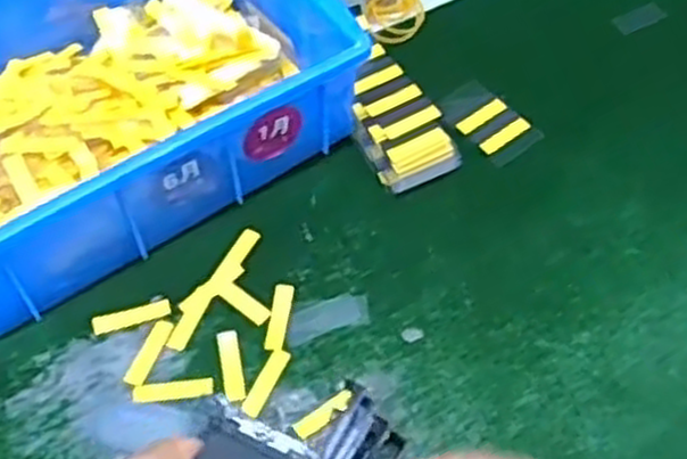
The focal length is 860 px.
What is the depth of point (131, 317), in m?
0.349
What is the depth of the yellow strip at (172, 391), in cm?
33.2
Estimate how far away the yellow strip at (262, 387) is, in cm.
33.8
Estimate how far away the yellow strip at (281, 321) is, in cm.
35.6
